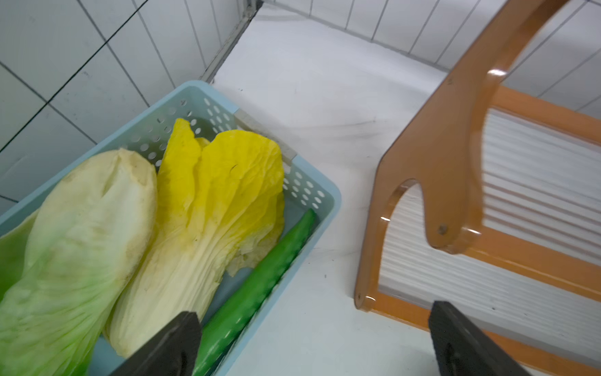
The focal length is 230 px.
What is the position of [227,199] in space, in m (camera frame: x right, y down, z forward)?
(-0.064, 0.009, 0.201)

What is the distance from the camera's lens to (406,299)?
27.7cm

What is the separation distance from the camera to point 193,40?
362mm

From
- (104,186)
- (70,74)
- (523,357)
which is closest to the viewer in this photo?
(104,186)

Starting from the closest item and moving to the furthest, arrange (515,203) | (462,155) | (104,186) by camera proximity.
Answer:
(462,155) < (104,186) < (515,203)

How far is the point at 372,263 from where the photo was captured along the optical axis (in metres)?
0.249

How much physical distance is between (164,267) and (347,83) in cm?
36.0

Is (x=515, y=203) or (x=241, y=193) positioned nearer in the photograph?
(x=241, y=193)

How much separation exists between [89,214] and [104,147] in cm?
7.5

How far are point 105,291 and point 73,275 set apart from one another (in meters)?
0.021

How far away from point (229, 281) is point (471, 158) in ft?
0.803

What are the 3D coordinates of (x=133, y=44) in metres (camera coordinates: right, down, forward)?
(-0.201, -0.161, 0.275)

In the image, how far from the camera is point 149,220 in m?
0.175

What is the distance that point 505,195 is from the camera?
1.143ft

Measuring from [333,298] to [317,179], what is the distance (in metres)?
0.136

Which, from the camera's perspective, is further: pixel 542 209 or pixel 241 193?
pixel 542 209

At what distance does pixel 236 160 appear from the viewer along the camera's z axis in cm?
20.5

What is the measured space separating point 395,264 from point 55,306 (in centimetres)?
31.2

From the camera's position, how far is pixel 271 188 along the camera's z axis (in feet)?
0.751

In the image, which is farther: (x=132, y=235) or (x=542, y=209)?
(x=542, y=209)

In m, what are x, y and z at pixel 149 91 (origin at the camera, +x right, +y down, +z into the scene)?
(-0.210, -0.127, 0.320)

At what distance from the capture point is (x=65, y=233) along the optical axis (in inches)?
6.12

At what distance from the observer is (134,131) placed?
0.223 m
